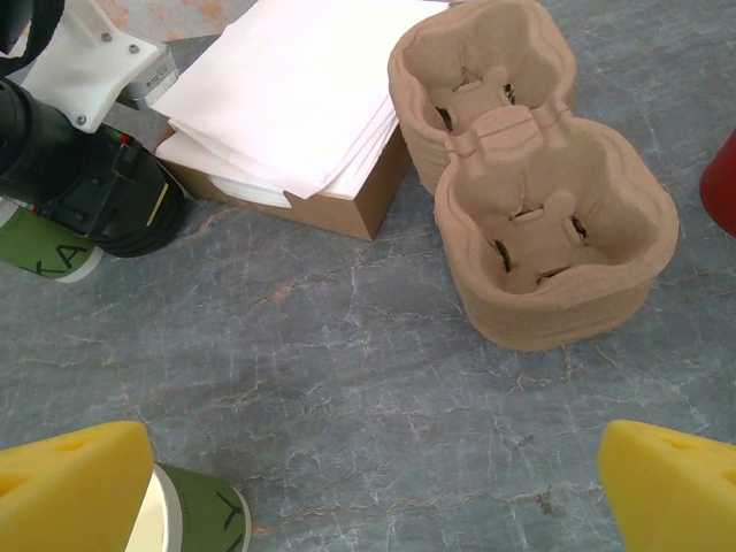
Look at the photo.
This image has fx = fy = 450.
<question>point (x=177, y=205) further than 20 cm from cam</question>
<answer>yes</answer>
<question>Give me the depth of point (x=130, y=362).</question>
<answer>about 36.9 cm</answer>
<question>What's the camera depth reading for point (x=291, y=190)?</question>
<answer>about 33.3 cm</answer>
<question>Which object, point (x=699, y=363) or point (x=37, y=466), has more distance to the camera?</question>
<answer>point (x=699, y=363)</answer>
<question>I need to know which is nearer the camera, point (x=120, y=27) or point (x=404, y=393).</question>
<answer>point (x=404, y=393)</answer>
